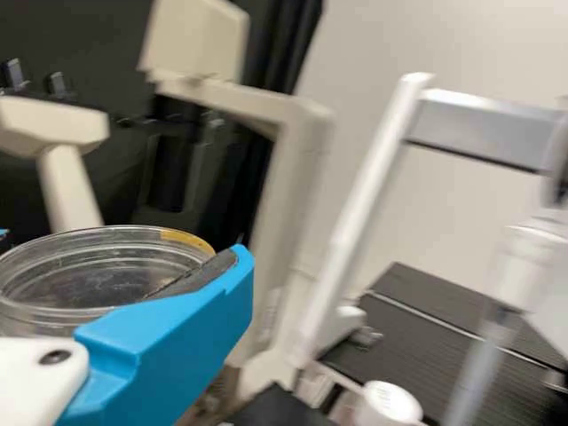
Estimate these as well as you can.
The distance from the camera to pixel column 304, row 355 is 0.345 m.
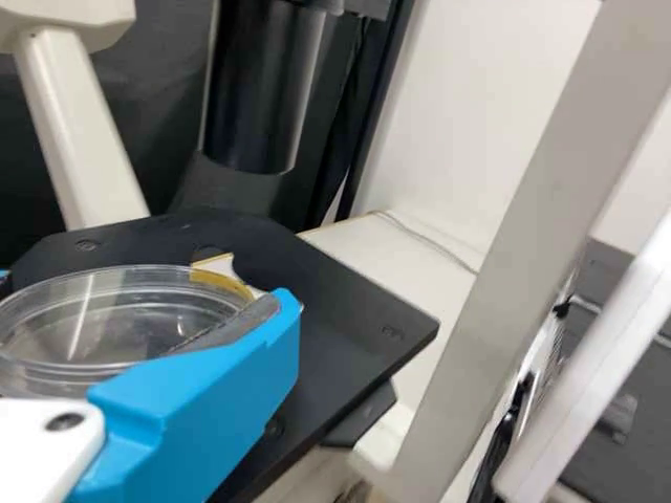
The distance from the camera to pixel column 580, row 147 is 0.125 m.
